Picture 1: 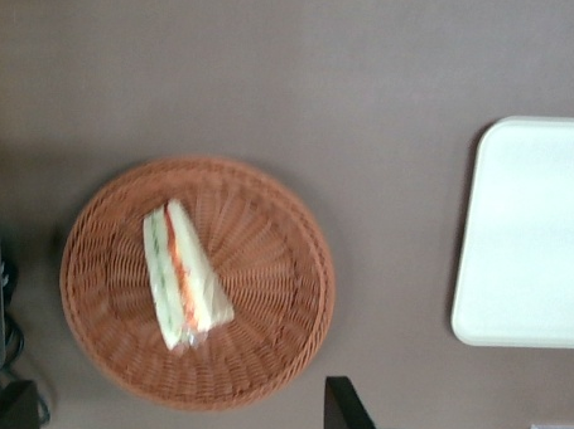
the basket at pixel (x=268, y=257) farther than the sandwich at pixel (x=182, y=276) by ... 8.4 cm.
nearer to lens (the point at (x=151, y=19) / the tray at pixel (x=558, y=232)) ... The point at (x=151, y=19).
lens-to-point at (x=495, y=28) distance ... 52.2 cm.
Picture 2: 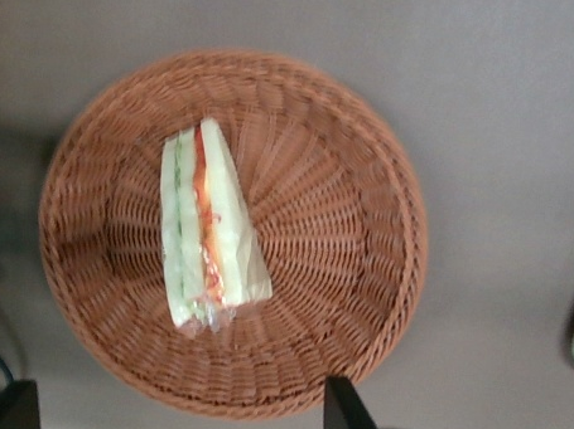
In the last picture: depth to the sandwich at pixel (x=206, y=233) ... 31.4 cm.
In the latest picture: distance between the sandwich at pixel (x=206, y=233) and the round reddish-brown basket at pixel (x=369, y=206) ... 13.9 cm.
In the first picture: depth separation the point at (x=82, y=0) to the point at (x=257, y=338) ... 9.1 cm.
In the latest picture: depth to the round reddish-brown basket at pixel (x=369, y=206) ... 38.9 cm.
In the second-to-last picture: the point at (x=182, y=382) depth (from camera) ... 56.6 cm.
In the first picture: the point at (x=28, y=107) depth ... 50.8 cm.
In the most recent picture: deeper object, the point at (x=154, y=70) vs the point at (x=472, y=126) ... The point at (x=472, y=126).
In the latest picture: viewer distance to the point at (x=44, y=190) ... 35.5 cm.
